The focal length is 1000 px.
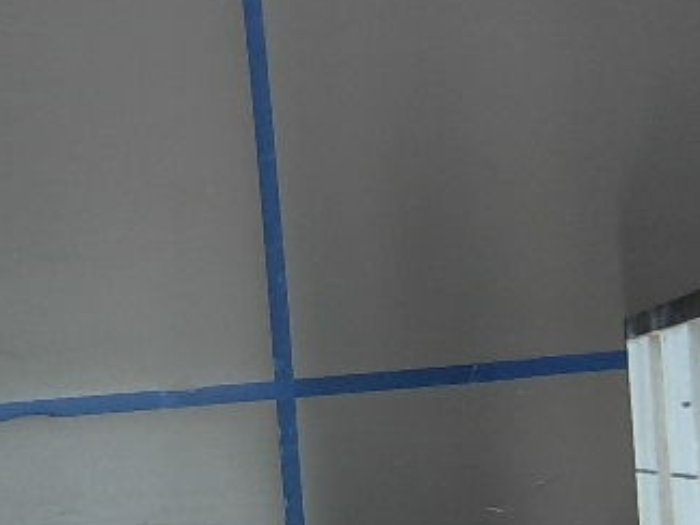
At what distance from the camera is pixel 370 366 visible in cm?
52.6

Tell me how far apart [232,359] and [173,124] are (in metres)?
0.127

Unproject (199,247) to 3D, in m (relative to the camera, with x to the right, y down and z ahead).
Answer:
(-0.079, -0.008, 0.524)

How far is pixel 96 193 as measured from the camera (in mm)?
522

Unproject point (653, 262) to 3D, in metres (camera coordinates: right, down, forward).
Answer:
(0.159, 0.001, 0.544)

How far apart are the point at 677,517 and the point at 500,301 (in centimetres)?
17.5

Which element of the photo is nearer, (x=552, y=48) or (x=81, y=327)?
(x=81, y=327)

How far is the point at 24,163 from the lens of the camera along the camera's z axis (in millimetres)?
520

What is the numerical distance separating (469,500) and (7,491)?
0.800 ft

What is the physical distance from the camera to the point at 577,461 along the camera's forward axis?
1.744 ft

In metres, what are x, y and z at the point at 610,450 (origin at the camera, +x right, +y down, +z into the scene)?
(0.137, 0.100, 0.534)

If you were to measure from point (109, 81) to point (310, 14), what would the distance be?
11.1 cm

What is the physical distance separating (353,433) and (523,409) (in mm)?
91

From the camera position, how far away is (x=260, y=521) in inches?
20.24

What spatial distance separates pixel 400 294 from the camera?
53.1 cm

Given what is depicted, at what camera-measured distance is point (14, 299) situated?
51.3 centimetres

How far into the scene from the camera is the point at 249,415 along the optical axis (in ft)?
1.701

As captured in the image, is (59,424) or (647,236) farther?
(647,236)

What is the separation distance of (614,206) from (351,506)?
210 millimetres

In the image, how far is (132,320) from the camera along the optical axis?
20.37 inches

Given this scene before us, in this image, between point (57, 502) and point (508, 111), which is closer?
point (57, 502)
